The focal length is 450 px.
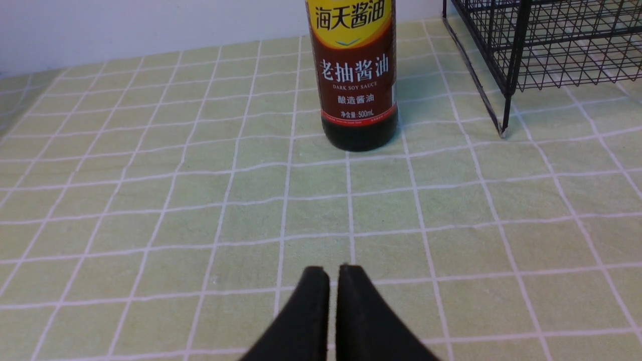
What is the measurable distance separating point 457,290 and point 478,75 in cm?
24.3

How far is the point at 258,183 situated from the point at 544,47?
12.21 inches

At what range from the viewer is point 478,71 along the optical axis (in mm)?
436

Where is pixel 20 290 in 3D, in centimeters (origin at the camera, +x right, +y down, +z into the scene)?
(-19.8, 6.8, 29.8)

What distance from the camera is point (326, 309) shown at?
9.3cm

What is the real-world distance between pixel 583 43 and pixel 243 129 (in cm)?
34.9

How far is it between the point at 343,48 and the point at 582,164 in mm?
194

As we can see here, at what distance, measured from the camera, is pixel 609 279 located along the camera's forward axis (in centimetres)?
26.2

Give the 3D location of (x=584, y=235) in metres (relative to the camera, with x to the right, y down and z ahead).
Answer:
(0.164, 0.031, 0.285)

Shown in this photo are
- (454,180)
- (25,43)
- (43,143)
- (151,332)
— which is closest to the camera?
(151,332)

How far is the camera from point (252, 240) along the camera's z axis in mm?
310

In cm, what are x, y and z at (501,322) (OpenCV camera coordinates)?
(9.7, 7.5, 24.9)

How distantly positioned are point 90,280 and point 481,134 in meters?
0.308

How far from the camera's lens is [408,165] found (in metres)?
0.352

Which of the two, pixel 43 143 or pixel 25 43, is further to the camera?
pixel 25 43

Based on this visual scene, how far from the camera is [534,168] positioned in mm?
334

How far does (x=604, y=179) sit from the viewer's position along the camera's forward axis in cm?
31.8

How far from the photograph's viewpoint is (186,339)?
26.0cm

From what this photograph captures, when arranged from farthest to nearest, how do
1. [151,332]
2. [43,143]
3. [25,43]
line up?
[25,43] > [43,143] > [151,332]

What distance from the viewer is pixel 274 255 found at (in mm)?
299

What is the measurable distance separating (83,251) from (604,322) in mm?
327

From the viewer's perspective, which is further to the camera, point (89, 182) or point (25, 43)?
point (25, 43)

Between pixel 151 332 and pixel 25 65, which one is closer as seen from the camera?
pixel 151 332
